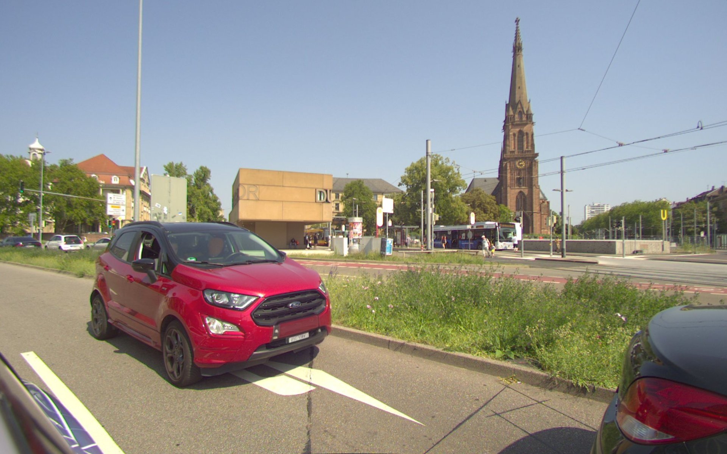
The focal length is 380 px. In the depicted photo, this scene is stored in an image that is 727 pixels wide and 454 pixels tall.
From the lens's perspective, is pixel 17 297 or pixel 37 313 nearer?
pixel 37 313

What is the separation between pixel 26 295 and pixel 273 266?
9.10 metres

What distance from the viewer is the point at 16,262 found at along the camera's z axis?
1902 cm

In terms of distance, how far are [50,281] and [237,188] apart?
2404 centimetres

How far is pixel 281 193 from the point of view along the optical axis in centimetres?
3652

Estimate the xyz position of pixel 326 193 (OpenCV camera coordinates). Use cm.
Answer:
(-322, -322, 3841)

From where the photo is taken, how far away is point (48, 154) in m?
50.9

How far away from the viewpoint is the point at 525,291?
6.36m

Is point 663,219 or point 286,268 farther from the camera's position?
point 663,219

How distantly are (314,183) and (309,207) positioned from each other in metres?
2.36

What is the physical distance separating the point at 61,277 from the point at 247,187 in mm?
22378

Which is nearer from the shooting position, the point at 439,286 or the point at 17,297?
the point at 439,286

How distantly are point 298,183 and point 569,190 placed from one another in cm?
2337

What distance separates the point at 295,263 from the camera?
14.6ft

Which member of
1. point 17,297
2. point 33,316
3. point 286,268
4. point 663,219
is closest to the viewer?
point 286,268

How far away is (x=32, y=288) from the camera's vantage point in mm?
10634

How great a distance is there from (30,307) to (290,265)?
7.02 m

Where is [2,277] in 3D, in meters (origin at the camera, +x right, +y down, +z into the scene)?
(-13.23, 1.86, 14.06)

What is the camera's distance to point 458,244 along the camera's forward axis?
139ft

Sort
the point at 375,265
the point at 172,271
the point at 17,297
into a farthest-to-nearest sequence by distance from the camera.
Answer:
the point at 375,265 → the point at 17,297 → the point at 172,271

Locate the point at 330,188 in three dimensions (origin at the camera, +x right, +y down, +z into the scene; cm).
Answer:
(-275, -369, 3839)

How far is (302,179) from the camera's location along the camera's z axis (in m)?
37.4

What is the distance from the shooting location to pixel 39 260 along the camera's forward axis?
17.5 metres
